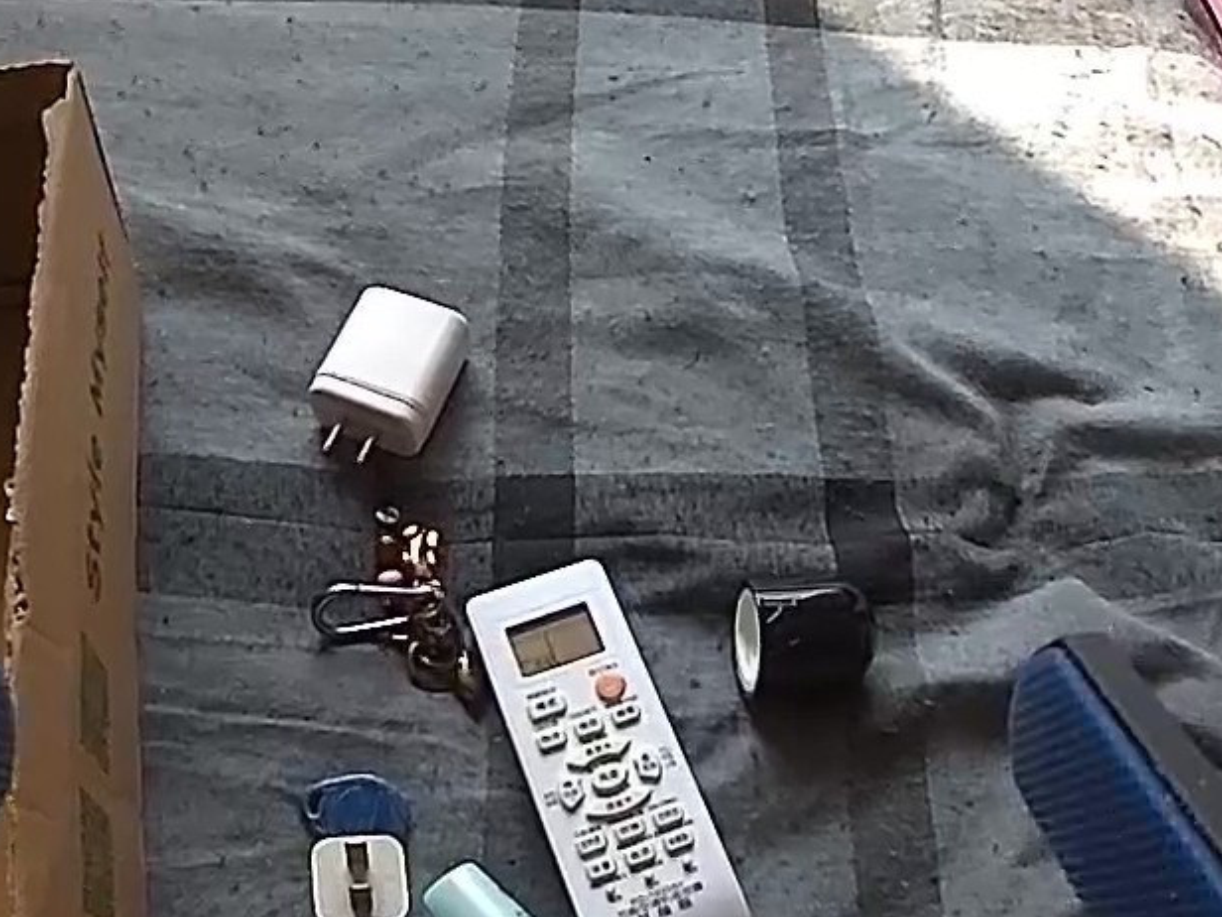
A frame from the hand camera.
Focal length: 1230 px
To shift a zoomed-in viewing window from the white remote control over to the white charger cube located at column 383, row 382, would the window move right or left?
left
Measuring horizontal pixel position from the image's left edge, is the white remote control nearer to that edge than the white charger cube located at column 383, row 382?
no
